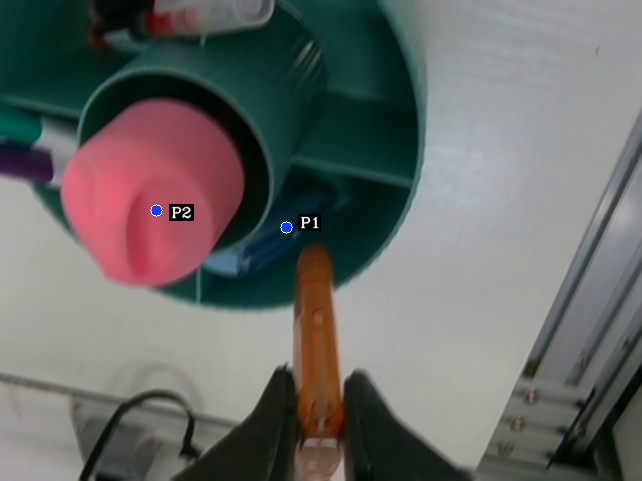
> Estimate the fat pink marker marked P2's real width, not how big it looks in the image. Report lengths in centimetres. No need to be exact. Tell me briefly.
Close to 5cm.
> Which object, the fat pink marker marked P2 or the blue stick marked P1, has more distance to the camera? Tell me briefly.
The blue stick is the farther one.
